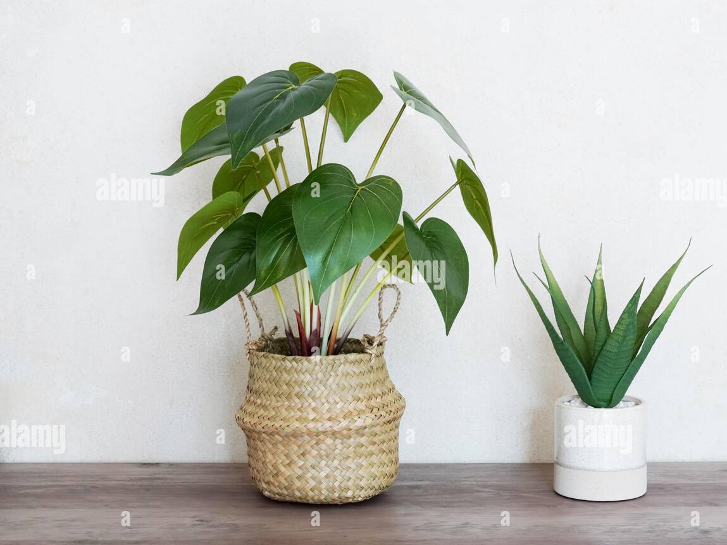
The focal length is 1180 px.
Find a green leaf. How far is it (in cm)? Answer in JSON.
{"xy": [564, 351], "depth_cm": 138.4}
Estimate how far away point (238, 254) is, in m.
1.307
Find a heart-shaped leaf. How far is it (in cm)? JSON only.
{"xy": [342, 219], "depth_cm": 119.9}
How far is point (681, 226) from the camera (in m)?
1.537
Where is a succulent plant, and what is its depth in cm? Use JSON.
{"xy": [597, 339], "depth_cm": 141.3}
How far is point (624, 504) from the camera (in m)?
1.363
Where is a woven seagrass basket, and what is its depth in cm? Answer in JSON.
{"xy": [320, 423], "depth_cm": 130.3}
